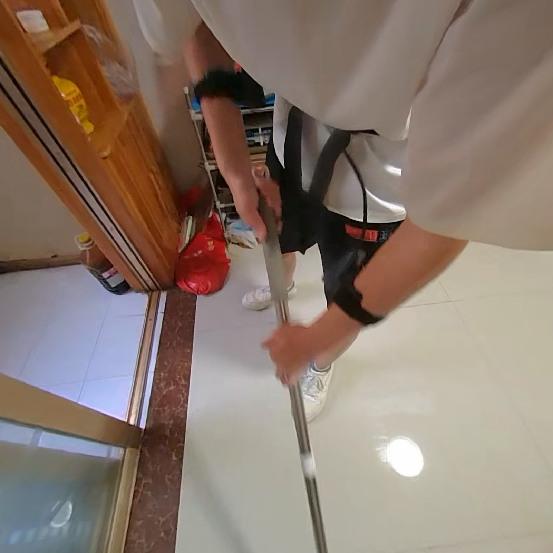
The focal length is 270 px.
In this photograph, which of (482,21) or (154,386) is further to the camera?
(154,386)

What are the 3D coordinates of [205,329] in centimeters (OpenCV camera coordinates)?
(-33.6, 25.2, 128.0)

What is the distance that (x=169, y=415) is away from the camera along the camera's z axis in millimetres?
1022

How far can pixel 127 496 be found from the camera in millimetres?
857

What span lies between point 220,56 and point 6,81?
0.622 m

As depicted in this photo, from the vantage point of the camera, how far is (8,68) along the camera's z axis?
604 millimetres

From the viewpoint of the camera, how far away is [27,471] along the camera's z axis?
0.732 meters

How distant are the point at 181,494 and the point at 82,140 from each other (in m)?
1.140

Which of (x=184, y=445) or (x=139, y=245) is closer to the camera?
(x=184, y=445)

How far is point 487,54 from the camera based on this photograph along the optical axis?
5.75 inches

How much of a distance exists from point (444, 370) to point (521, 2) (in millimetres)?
1286

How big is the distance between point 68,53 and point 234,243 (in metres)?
0.943

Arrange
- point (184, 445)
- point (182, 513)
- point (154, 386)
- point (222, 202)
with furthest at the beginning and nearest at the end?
1. point (222, 202)
2. point (154, 386)
3. point (184, 445)
4. point (182, 513)

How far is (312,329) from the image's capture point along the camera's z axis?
444mm

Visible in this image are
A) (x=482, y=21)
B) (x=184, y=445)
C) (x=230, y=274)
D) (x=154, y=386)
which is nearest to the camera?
(x=482, y=21)

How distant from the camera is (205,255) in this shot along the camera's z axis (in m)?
1.444

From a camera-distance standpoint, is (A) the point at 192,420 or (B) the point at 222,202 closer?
(A) the point at 192,420

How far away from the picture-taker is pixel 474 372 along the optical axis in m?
1.128

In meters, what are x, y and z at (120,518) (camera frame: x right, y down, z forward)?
(-0.473, 0.733, 0.820)

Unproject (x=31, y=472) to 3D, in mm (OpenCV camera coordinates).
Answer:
(-671, 535, 742)

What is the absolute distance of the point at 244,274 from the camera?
149.4 cm

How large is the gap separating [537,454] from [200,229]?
1.634 metres

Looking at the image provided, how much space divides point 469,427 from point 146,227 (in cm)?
143.8
